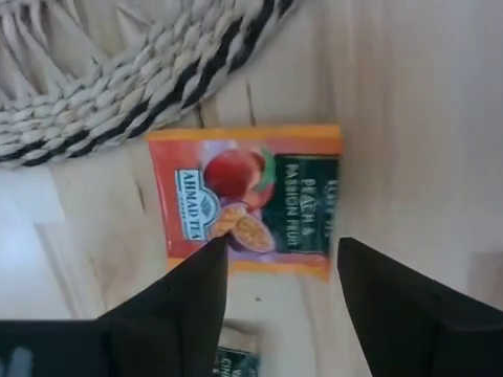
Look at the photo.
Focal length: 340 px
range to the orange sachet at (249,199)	12.5 cm
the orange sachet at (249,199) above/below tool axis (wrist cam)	0.8 cm up
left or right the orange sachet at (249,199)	Left
